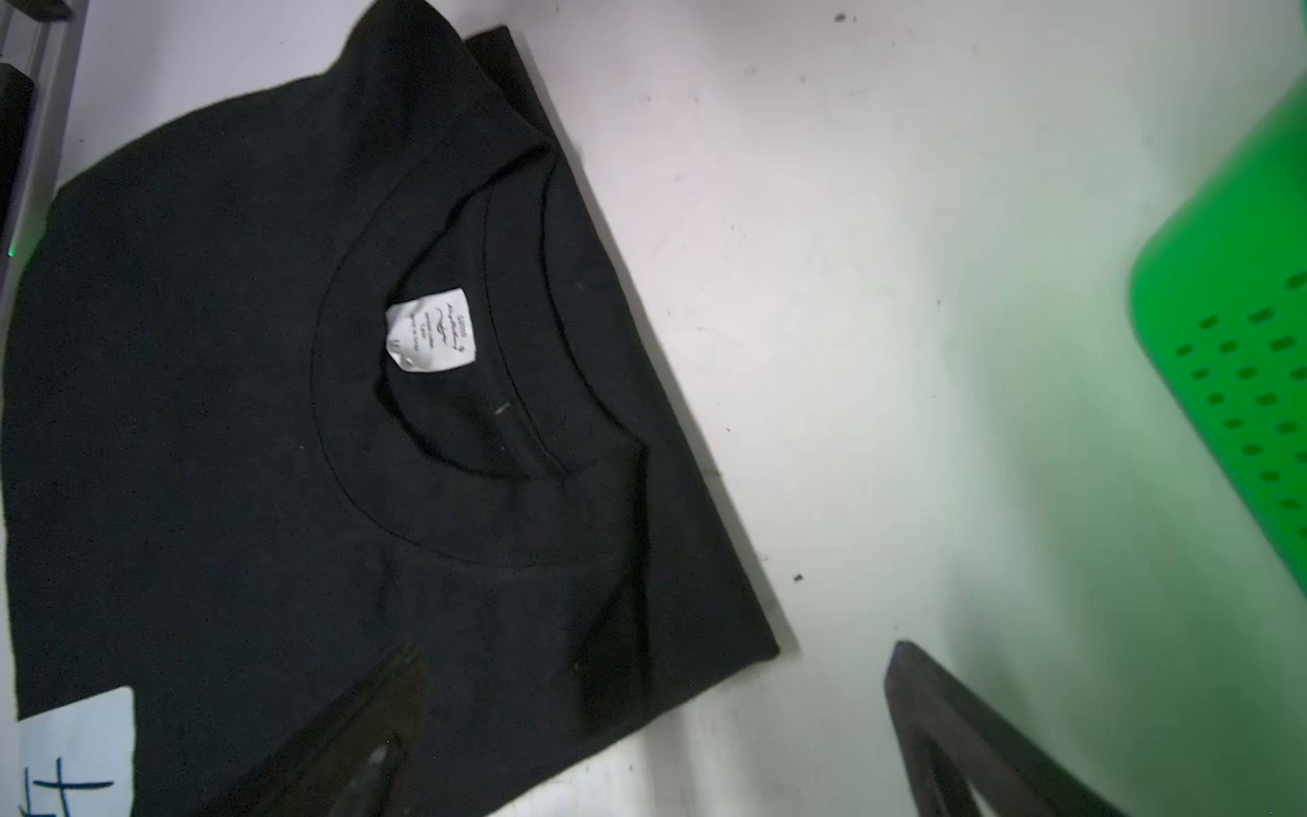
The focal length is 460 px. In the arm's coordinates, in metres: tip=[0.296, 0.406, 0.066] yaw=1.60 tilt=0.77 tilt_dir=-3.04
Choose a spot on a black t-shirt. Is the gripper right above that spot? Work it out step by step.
Black t-shirt: at (279, 506)
Going straight down, the gripper lands at: (665, 632)
Offset right in the image ~ -0.134 m
Offset up in the image ~ 0.034 m
Image right, in the arm's axes = (cos(yaw), sin(yaw)) = (cos(1.60), sin(1.60)) = (-0.029, 1.000)
Image up, in the arm's axes = (-sin(yaw), cos(yaw)) = (-1.000, -0.029)
Move = offset right * image right + offset up * image up = -0.134 * (-0.029, 1.000) + 0.034 * (-1.000, -0.029) = (-0.030, -0.135) m
Target = tip + move = (0.296, 0.406) + (-0.030, -0.135) = (0.266, 0.271) m
Distance to move = sqrt((-0.030)**2 + (-0.135)**2) = 0.138 m
Lined up (within 0.02 m)? 0.138 >= 0.02, so no
